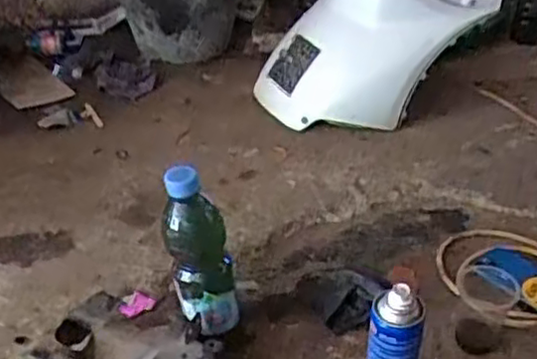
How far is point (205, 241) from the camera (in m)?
0.709
